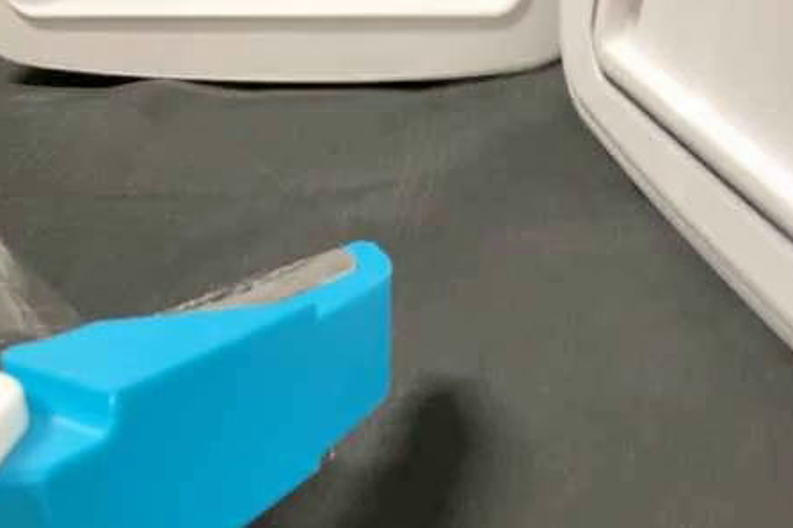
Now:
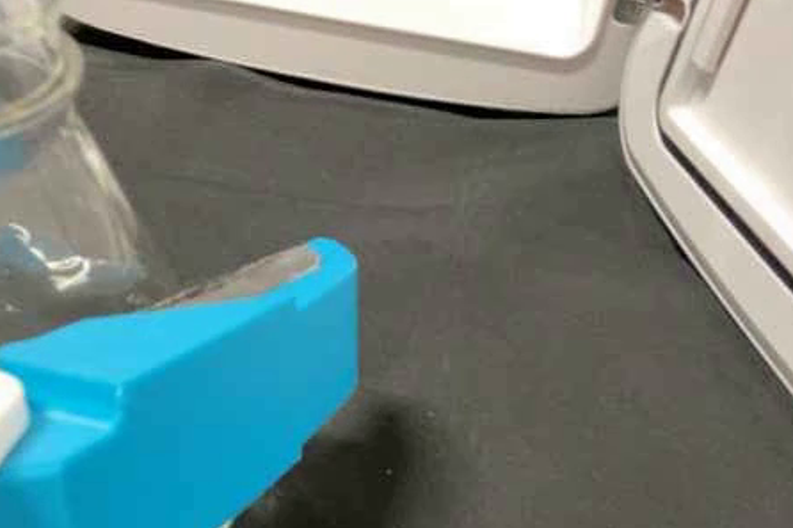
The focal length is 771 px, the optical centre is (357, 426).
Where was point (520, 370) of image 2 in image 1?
[475, 336]
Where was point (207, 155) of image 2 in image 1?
[150, 171]
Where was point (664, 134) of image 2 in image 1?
[604, 71]
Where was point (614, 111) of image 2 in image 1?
[559, 57]
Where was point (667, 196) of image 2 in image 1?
[617, 135]
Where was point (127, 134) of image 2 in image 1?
[71, 163]
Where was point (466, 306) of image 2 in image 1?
[417, 279]
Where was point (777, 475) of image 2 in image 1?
[757, 405]
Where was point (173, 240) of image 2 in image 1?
[119, 259]
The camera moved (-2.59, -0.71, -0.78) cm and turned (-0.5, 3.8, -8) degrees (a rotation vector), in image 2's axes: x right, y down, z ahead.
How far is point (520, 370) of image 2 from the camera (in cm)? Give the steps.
Same point in image 1: (475, 336)
Lens distortion: small
Corrected for the turn = (475, 336) rotated by (0.5, -3.8, 8) degrees = (435, 344)
Parallax in x = 435 - 520 = -85 px
Pixels from centre = 435 - 357 = 78 px
Depth = (focal length * move right - pixels from centre * move ahead) / parallax = (771 * (-2.59) - 78 * (-0.78)) / (-85) = (-1996.89 - (-60.84)) / (-85) = -1936.05 / (-85) = 22.8 cm
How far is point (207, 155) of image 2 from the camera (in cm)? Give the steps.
Same point in image 1: (150, 171)
Lens distortion: small
Corrected for the turn = (150, 171) rotated by (0.5, -3.8, 8) degrees = (133, 128)
Parallax in x = 133 - 207 = -74 px
Pixels from centre = 133 - 357 = -224 px
Depth = (focal length * move right - pixels from centre * move ahead) / parallax = (771 * (-2.59) - (-224) * (-0.78)) / (-74) = (-1996.89 - 174.72) / (-74) = -2171.61 / (-74) = 29.3 cm
